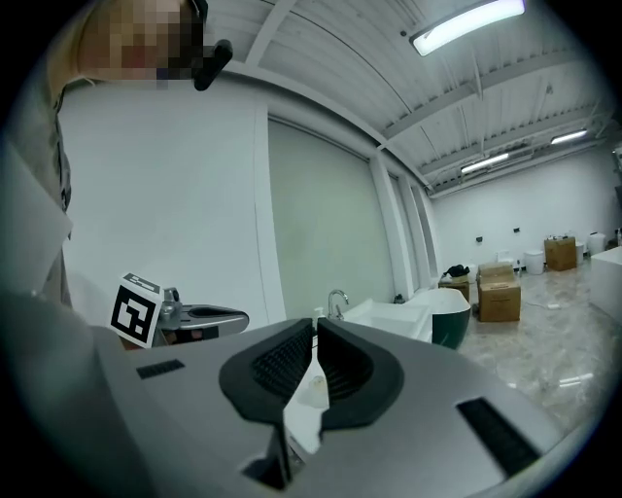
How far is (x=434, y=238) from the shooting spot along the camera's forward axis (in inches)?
119.59

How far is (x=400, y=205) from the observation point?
7.888ft

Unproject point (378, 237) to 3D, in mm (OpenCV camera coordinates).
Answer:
(771, -110, 1682)

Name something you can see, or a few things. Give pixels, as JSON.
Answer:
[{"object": "jar", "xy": [316, 390]}]

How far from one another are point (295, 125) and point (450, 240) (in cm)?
488.2

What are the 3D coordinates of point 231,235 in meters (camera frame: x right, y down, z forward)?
(-0.384, -0.052, 0.632)

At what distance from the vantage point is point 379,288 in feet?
5.006

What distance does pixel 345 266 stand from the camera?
124.7 cm

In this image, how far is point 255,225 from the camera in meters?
0.705

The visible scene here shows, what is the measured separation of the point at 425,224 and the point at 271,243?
11.346 feet

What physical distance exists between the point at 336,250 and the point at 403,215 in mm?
1952

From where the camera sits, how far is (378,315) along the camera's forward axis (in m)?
0.916

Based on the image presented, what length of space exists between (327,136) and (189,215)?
1.589 m

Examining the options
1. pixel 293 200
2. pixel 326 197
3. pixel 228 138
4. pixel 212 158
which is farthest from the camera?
pixel 326 197

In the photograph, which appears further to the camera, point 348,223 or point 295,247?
point 348,223

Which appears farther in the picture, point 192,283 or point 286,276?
point 286,276

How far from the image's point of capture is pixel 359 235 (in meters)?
1.447

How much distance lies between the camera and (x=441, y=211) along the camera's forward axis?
358.6 centimetres
